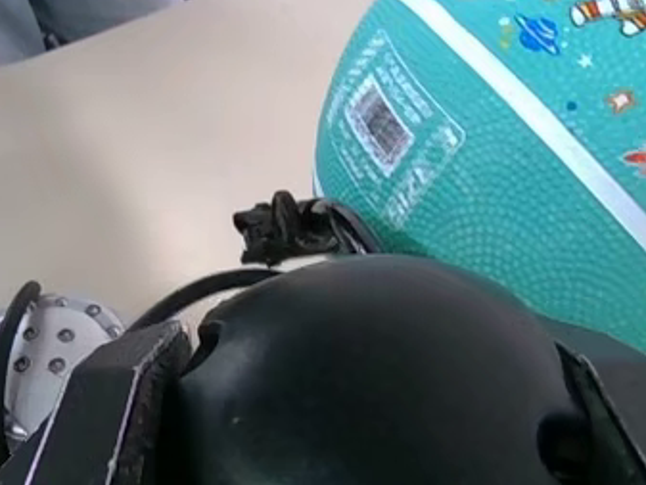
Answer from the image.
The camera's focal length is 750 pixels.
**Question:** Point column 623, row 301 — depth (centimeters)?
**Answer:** 18.4cm

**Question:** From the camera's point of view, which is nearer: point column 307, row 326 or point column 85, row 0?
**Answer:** point column 307, row 326

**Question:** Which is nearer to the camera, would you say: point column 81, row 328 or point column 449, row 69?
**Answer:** point column 449, row 69

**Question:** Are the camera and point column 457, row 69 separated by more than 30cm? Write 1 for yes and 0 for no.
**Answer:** 0

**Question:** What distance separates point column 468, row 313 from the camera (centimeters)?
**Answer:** 7.7cm

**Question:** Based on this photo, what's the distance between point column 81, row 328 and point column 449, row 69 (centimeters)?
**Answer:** 14.6cm

